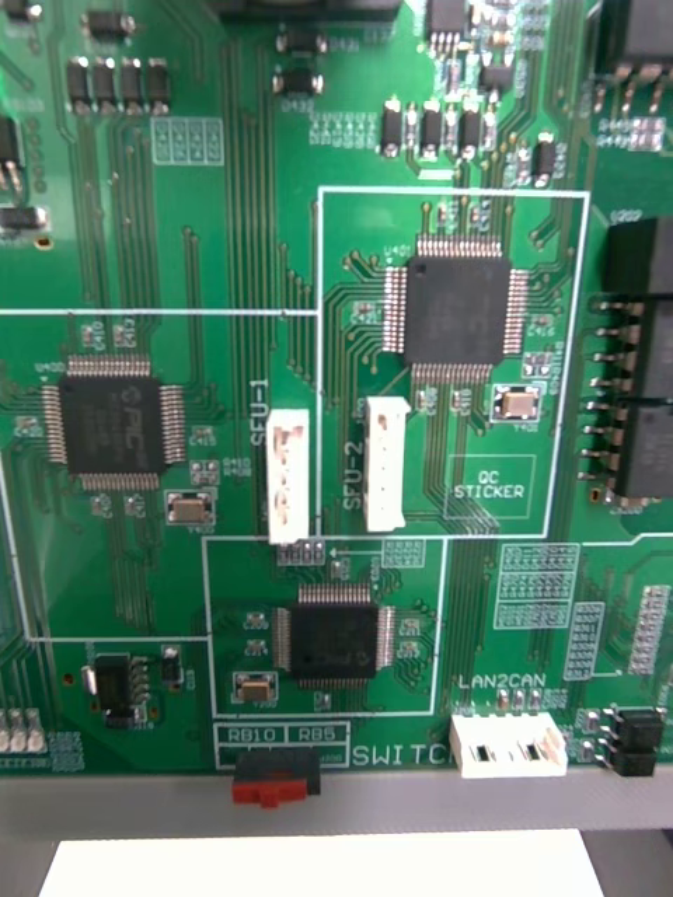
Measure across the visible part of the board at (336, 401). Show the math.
True size ~ 8.0 cm
Edges: (336, 16), (336, 770)
Size in pixels = 770 - 16 = 754 px
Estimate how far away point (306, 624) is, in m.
0.061
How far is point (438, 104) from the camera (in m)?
0.048
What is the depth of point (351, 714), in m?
0.066
